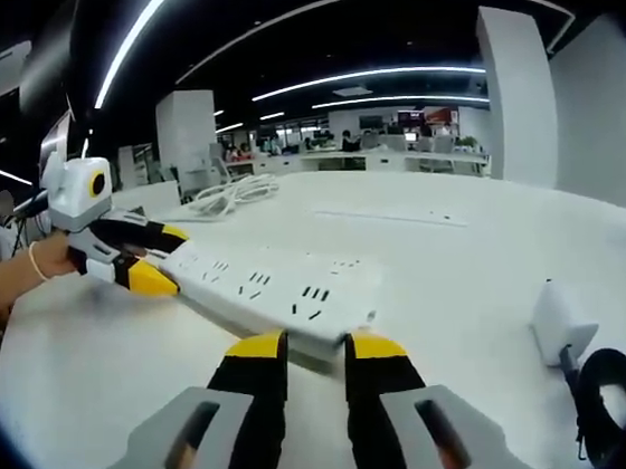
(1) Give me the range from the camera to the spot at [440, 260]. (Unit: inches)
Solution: 8.9 inches
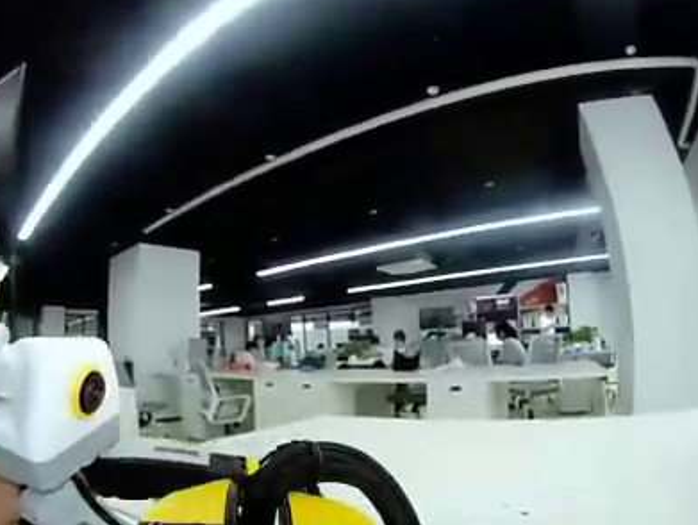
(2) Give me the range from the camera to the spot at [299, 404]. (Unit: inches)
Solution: 113.3 inches
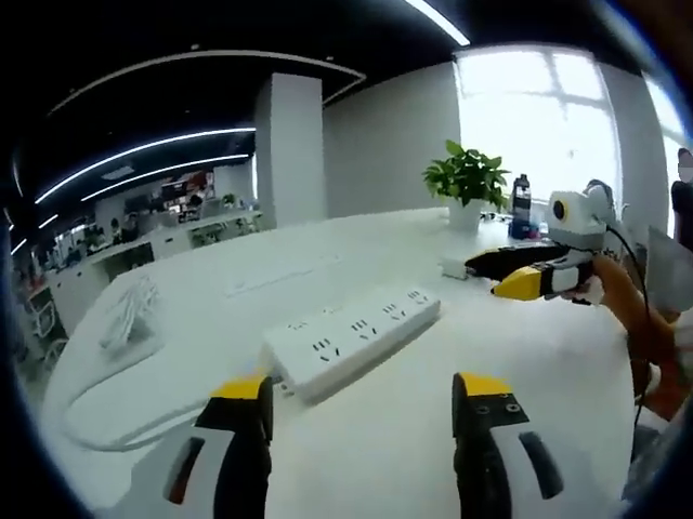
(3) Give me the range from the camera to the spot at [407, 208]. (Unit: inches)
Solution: 103.4 inches
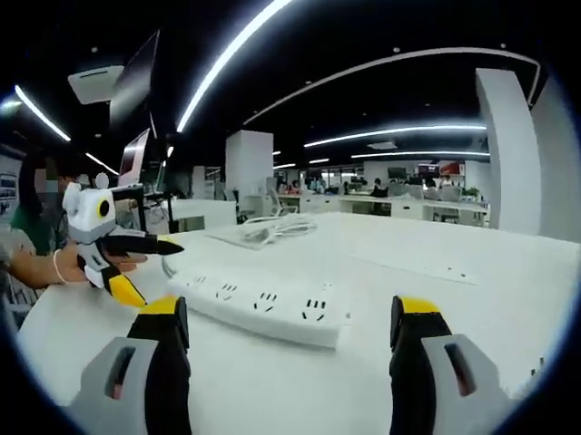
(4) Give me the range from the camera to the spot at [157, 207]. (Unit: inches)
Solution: 62.5 inches
